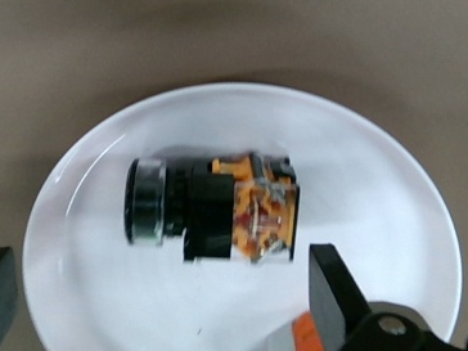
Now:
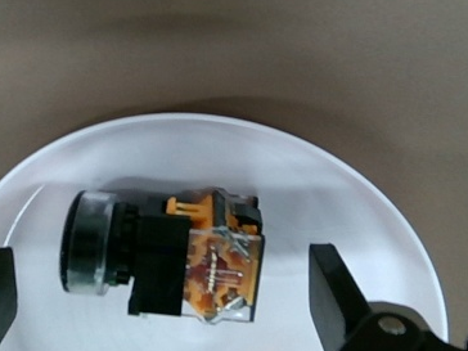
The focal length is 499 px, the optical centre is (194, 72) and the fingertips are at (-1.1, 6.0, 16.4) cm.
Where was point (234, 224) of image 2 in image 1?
[271, 177]
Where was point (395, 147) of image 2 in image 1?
[407, 104]
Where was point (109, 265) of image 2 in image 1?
[167, 219]
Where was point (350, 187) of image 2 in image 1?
[371, 140]
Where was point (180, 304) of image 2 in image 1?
[229, 248]
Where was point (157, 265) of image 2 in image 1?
[207, 216]
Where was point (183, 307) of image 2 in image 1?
[232, 251]
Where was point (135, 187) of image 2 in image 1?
[182, 153]
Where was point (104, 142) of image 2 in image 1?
[153, 114]
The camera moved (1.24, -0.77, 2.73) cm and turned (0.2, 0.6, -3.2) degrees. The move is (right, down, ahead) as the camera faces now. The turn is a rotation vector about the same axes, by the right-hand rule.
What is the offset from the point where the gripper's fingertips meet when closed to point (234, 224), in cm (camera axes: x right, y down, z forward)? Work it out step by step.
Match in image 1: (271, 177)
Lens distortion: small
Without the rotation = (271, 177) rotated by (-0.2, -0.6, 3.2) degrees = (260, 183)
Shift in y = 183 - 224 = -41 px
Pixels from centre = 183 - 72 = 111 px
Depth = (focal length * move down - pixels from centre * move ahead) / shift = (499 * (-0.77) - 111 * 2.73) / (-41) = (-384.23 - 303.03) / (-41) = -687.26 / (-41) = 16.8 cm
Right of the camera = (x - centre x) * depth / focal length = (234 - 194) * 16.8 / 499 = 1.3 cm
Down from the camera = (y - centre y) * depth / focal length = (224 - 72) * 16.8 / 499 = 5.1 cm
From the fingertips = (right, down, depth) - fingertips = (1.3, 5.1, 16.8) - (-1.1, 6.0, 16.4) = (2.4, -0.9, 0.4) cm
Would closing now pinch that exact spot? maybe
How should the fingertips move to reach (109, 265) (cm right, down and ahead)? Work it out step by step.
Match in image 1: (167, 219)
Lens distortion: small
Without the rotation = (167, 219) rotated by (-0.2, -0.6, 3.2) degrees = (153, 219)
Shift in y = 219 - 265 = -46 px
Pixels from centre = 219 - 72 = 147 px
Depth = (focal length * move down - pixels from centre * move ahead) / shift = (499 * (-0.77) - 147 * 2.73) / (-46) = (-384.23 - 401.31) / (-46) = -785.54 / (-46) = 17.1 cm
Right of the camera = (x - centre x) * depth / focal length = (109 - 194) * 17.1 / 499 = -2.9 cm
Down from the camera = (y - centre y) * depth / focal length = (265 - 72) * 17.1 / 499 = 6.6 cm
From the fingertips = (right, down, depth) - fingertips = (-2.9, 6.6, 17.1) - (-1.1, 6.0, 16.4) = (-1.8, 0.6, 0.7) cm
Would closing now pinch that exact spot? maybe
